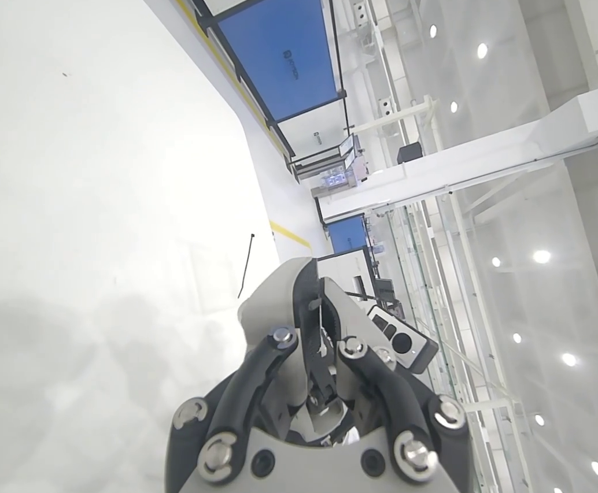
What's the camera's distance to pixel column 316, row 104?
About 118.2in
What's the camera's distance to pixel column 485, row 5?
About 133.0in
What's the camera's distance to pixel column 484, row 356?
About 160.8in
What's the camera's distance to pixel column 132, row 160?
About 11.5in
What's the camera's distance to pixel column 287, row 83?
About 103.4in
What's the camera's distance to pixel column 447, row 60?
About 166.2in
